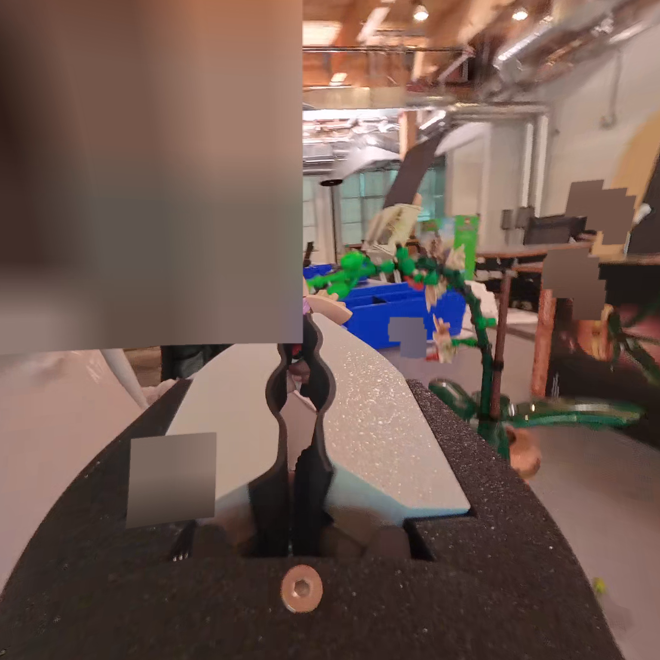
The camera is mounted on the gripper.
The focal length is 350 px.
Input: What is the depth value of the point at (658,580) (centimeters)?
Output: Approx. 24cm
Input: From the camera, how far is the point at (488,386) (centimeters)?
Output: Approx. 27cm
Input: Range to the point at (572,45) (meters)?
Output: Approx. 4.17m
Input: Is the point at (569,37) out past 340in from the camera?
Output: No
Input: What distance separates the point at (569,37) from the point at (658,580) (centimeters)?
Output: Approx. 574cm
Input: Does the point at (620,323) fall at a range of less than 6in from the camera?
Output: No
